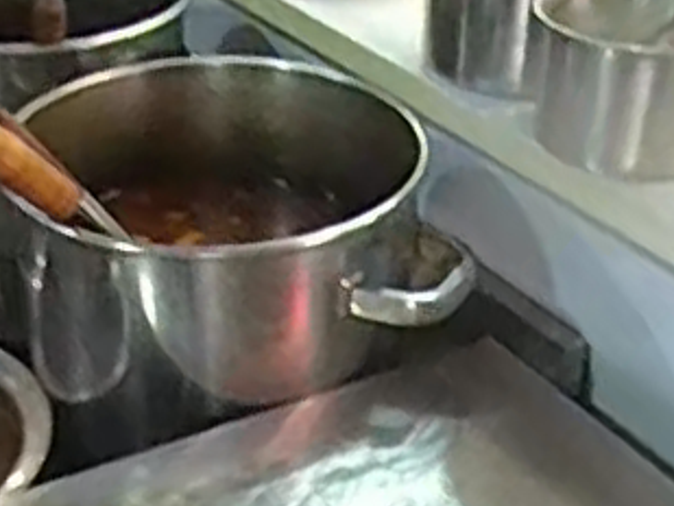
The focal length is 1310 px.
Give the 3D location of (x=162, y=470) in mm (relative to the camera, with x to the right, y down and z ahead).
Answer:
(-116, 145, 866)

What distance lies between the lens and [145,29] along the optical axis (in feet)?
3.709

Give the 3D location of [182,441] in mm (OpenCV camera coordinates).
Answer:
(-104, 127, 877)

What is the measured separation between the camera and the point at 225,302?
0.883 metres

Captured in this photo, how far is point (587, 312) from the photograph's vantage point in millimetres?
1057

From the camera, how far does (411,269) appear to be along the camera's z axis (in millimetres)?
936

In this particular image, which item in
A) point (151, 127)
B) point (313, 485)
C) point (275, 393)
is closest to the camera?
point (313, 485)

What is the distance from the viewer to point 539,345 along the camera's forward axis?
1.056 meters

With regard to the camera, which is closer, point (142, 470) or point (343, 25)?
point (142, 470)

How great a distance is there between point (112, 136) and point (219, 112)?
8.7 centimetres

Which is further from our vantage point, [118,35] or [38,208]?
[118,35]

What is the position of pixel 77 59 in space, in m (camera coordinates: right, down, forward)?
(-0.219, -0.163, 1.086)

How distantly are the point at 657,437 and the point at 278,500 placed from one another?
348mm

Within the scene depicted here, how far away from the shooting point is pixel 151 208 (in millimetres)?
1043

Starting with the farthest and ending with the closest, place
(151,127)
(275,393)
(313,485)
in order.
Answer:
(151,127) > (275,393) > (313,485)

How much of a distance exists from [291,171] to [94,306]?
21.1cm

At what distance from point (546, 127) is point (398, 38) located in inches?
7.11

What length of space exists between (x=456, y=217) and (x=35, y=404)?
42.0 cm

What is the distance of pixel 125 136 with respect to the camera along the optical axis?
1.013 metres

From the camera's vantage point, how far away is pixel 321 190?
106.6 cm

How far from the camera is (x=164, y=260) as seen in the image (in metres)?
0.845

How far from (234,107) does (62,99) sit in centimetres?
14.2

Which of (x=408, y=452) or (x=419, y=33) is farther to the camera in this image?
(x=419, y=33)
